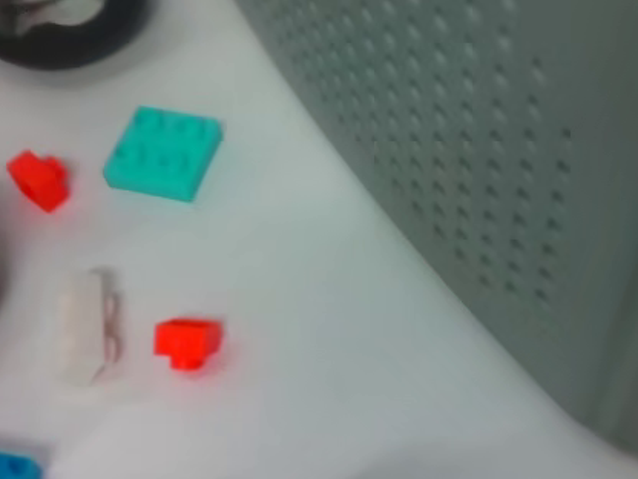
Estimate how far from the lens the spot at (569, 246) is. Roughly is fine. 195 millimetres, roughly.
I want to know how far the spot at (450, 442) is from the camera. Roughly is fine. Somewhere near 268 millimetres.
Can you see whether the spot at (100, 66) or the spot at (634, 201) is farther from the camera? The spot at (100, 66), I'd say.
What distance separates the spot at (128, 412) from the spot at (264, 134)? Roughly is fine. It comes to 111 millimetres.
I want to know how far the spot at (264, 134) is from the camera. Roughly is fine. Maybe 340 millimetres.
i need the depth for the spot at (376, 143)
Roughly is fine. Estimated at 268 millimetres.
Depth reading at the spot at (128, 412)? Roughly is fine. Close to 286 millimetres.
